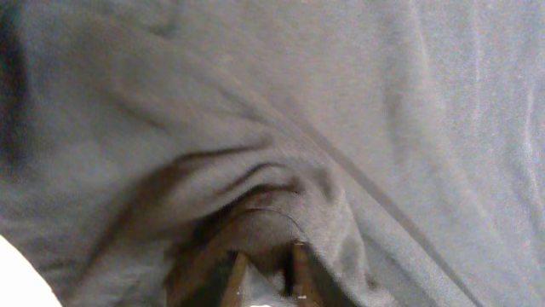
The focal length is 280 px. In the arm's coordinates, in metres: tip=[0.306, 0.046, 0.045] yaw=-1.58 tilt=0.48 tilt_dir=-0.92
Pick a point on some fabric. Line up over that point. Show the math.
Fabric: pixel (358, 102)
Where the gripper would land: (232, 202)
Gap right in the picture ≈ 0.082 m
Gap up in the picture ≈ 0.052 m
Picture right, in the arm's axes = (cos(yaw), sin(yaw)) = (cos(-1.58), sin(-1.58)) = (-0.009, -1.000)
Picture up, in the arm's axes = (-sin(yaw), cos(yaw)) = (1.000, -0.009)
Move = gap right · picture right + gap up · picture up = 0.082 · (-0.009, -1.000) + 0.052 · (1.000, -0.009) = (0.051, -0.082) m
Target = tip + move = (0.306, 0.046) + (0.051, -0.082) = (0.357, -0.036) m
Distance to move = √(0.051² + (-0.082)²) = 0.097 m
Lined up to begin with (within 0.02 m)? 0.097 ≥ 0.02, so no
